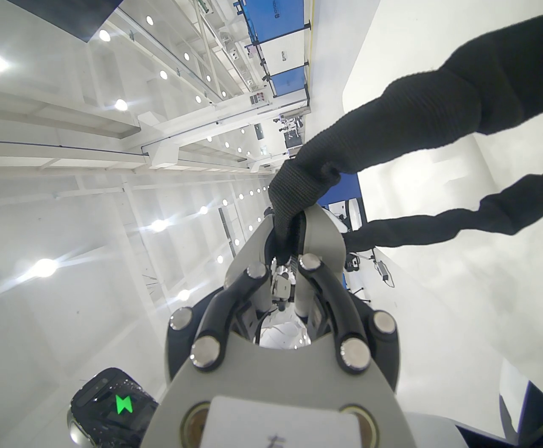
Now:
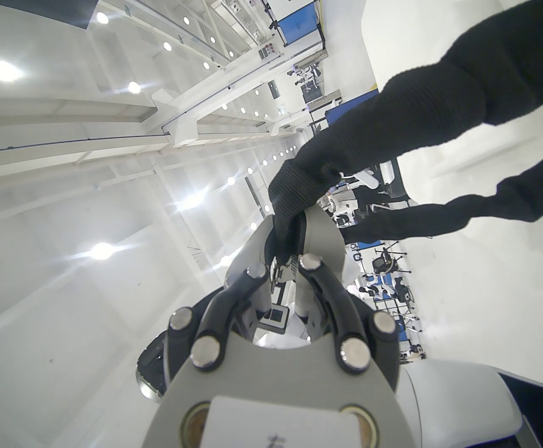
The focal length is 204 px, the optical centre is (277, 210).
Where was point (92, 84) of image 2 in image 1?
[78, 93]
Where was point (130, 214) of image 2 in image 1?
[86, 230]
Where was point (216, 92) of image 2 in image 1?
[203, 124]
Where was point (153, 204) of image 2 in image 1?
[115, 223]
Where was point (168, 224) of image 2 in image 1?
[127, 246]
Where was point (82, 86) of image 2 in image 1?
[68, 93]
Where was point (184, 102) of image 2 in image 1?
[170, 128]
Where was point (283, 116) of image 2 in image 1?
[264, 156]
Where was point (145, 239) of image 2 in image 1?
[97, 261]
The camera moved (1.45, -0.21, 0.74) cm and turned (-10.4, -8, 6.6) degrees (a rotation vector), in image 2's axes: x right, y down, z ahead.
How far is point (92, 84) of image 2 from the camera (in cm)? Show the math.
Same point in image 1: (78, 93)
Lens distortion: too large to triangulate
Depth by eye ≈ 374.6 cm
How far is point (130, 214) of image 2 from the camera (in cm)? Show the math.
Same point in image 1: (86, 230)
Lens distortion: too large to triangulate
Depth by eye ≈ 435.4 cm
